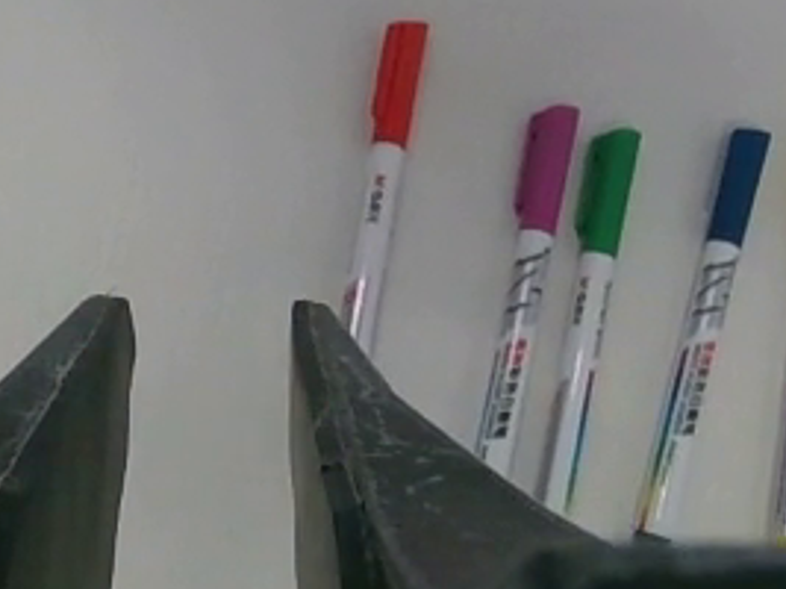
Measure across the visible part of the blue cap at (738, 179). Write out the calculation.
Real span ≈ 3.6 cm
Opposite edges: (723, 240), (750, 132)
Span in pixels = √((750 - 723)² + (240 - 132)²) = 111 px
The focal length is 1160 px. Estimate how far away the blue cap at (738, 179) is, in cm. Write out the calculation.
Distance = focal length · real span / span in pixels = 1160 · 3.6 / 111 = 37.6 cm
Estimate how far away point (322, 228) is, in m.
0.35
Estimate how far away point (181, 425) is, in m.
0.33
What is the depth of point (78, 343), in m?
0.13
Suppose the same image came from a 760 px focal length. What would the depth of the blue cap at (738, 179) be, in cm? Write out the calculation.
Distance = focal length · real span / span in pixels = 760 · 3.6 / 111 = 24.6 cm
